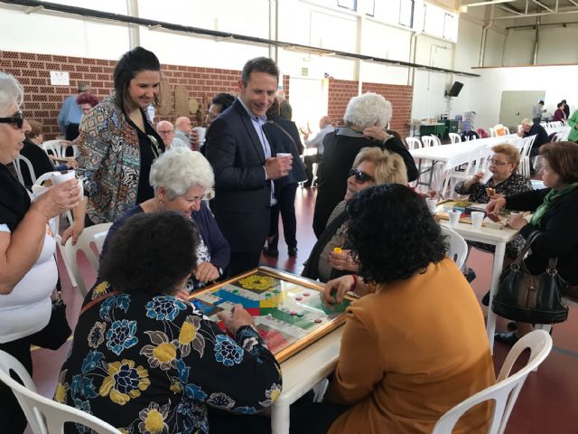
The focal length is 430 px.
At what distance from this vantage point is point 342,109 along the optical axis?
33.0 ft

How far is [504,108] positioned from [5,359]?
16.4 metres

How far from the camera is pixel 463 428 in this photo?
1200 mm

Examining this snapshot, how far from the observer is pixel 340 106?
32.5 feet

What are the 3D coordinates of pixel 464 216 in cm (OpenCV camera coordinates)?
(122, 0, 300)

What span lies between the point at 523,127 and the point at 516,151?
6.44 metres

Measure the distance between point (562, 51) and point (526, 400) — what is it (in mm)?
17350

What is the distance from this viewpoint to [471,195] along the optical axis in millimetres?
3539

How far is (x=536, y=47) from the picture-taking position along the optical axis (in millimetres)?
16188

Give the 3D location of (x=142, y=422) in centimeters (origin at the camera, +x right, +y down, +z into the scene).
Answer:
(-34, 47, 99)

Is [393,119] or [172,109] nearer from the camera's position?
[172,109]

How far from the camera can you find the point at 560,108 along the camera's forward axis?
40.8ft

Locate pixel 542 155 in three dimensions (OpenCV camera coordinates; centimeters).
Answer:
(153, -37, 262)

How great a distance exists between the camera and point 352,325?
45.6 inches

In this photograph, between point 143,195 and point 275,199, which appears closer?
point 143,195

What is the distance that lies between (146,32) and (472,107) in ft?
41.4

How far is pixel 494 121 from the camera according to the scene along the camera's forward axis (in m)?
15.3

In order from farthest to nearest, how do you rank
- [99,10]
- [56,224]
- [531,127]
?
[531,127] → [99,10] → [56,224]

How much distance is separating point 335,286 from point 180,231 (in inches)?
29.1

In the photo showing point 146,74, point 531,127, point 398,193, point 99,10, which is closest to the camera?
point 398,193

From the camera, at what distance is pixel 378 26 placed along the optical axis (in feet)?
35.0

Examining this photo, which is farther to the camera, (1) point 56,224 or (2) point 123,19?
(2) point 123,19

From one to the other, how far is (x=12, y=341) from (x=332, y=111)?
29.3ft
